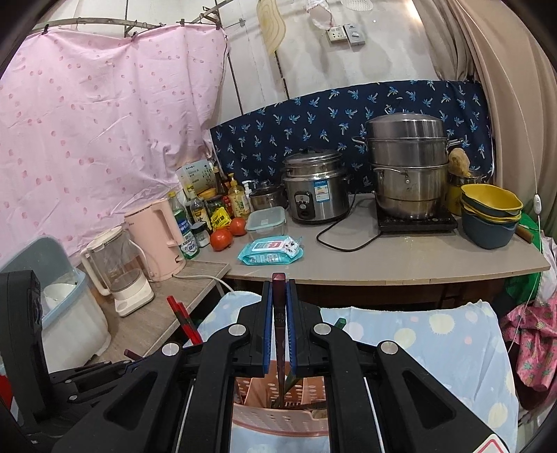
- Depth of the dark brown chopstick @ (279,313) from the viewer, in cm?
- I'd estimate 11.6 cm.
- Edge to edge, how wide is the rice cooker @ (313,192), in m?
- Close to 0.229 m.
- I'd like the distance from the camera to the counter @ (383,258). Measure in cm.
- Maybe 54.3 cm.
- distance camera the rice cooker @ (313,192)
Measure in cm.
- It's roughly 75.0 cm from the lens.
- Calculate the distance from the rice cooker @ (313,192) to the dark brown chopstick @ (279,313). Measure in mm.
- About 673 mm, straight-line.
